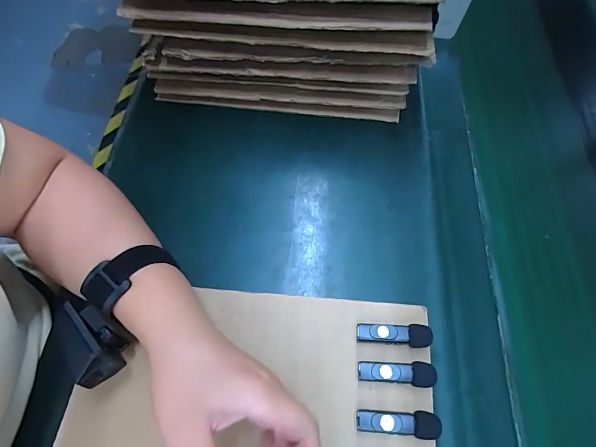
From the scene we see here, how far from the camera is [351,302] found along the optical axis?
0.312 metres

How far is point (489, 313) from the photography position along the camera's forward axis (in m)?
0.317

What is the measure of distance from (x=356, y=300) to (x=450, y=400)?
11.4 cm

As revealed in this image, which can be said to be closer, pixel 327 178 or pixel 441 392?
pixel 441 392

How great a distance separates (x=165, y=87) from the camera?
0.403 m

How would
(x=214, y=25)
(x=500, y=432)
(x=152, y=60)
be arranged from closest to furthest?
(x=500, y=432) → (x=214, y=25) → (x=152, y=60)

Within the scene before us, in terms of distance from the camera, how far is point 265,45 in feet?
1.103

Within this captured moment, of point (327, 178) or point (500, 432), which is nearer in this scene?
point (500, 432)

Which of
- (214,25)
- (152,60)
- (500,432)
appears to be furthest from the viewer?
(152,60)

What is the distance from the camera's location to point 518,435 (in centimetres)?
27.5

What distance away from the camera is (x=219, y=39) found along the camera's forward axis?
0.338 m

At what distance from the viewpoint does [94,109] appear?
1356 millimetres

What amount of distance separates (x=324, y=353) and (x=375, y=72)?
28.6 centimetres

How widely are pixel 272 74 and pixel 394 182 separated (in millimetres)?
178

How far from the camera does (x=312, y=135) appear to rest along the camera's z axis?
15.68 inches

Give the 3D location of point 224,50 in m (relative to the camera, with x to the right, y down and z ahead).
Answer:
(-0.074, -0.176, 0.346)

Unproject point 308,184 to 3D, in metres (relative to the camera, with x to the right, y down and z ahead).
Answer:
(0.013, -0.043, 0.372)

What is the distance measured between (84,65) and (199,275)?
5.197ft

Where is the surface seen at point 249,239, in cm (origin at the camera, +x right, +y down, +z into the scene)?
(-4.9, 1.6, 34.8)

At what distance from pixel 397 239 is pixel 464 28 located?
1.040 feet

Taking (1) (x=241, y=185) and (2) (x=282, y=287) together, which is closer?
(2) (x=282, y=287)

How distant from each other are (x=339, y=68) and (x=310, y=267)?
0.209 metres

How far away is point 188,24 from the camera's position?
330 mm
